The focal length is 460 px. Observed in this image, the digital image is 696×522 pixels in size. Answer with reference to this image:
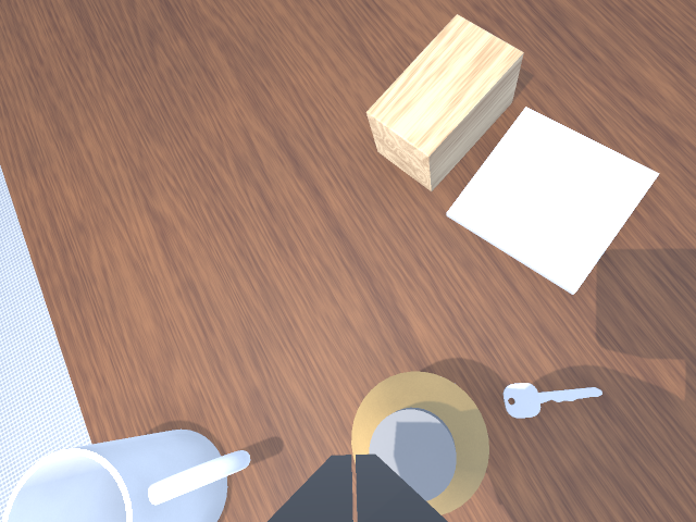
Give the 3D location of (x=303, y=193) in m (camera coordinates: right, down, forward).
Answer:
(-0.032, -0.049, 0.330)

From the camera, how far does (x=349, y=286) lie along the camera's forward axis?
0.30 m

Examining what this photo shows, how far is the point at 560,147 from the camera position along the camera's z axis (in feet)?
0.96

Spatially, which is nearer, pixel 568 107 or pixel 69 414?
pixel 568 107

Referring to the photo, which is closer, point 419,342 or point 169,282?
point 419,342

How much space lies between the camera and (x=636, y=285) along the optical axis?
0.27 meters

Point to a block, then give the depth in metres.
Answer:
[445,101], 0.267 metres

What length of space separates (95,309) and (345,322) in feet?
0.63

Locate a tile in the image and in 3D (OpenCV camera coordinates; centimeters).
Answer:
(551, 198), at (12.8, -3.9, 28.7)

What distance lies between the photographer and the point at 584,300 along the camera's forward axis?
0.896 feet

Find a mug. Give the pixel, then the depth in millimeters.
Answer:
(137,479), 217 millimeters

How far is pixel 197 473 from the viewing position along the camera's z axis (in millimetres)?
218

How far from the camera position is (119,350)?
0.33m

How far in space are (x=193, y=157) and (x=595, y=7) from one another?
1.024 feet

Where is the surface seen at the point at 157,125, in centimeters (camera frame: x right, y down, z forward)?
(-15.6, -11.1, 37.3)

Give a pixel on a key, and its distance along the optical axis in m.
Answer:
(533, 398), 0.263 m

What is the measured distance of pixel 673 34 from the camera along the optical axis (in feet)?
0.99

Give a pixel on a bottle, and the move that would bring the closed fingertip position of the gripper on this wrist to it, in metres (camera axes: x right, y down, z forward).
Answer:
(425, 436), offset (0.025, 0.006, 0.040)

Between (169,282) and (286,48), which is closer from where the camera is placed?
(169,282)

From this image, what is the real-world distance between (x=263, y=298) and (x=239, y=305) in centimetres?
1.8

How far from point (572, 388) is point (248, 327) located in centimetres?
20.5

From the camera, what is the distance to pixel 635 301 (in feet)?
0.88
